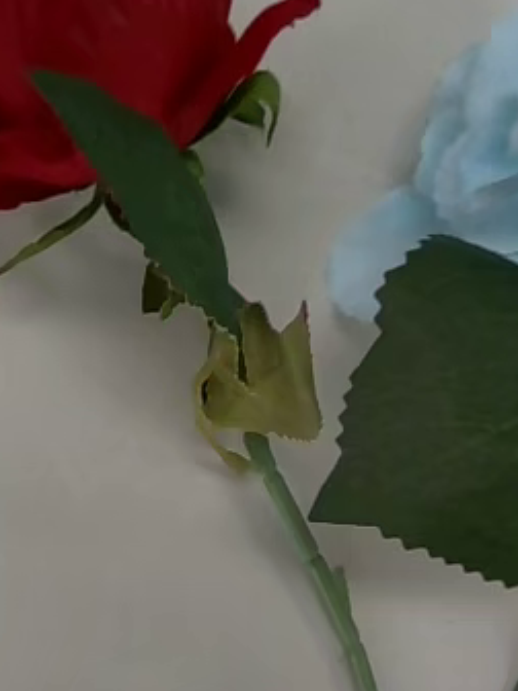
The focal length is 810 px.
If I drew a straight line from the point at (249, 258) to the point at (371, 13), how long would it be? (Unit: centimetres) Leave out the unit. 7.1
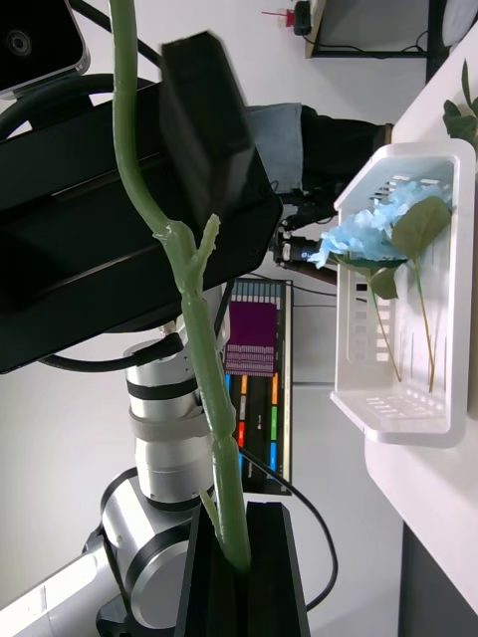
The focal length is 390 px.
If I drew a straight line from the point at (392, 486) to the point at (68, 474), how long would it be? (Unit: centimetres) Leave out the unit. 220.4
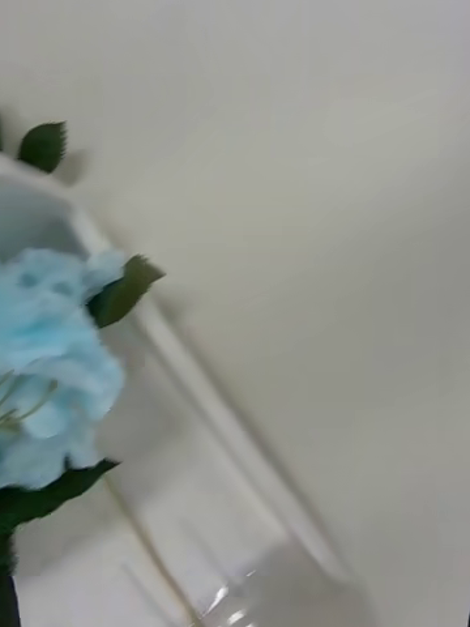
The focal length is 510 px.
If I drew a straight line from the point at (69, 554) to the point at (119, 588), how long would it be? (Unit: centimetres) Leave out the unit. 4.2
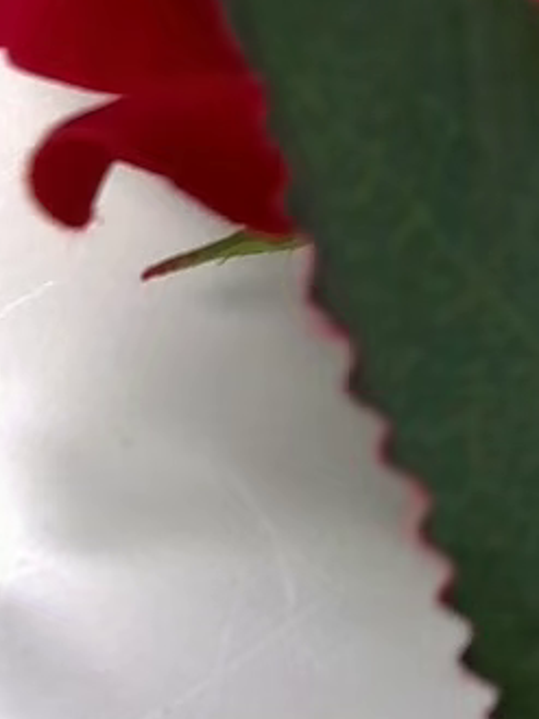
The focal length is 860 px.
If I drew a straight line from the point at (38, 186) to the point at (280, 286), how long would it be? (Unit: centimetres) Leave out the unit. 3.3
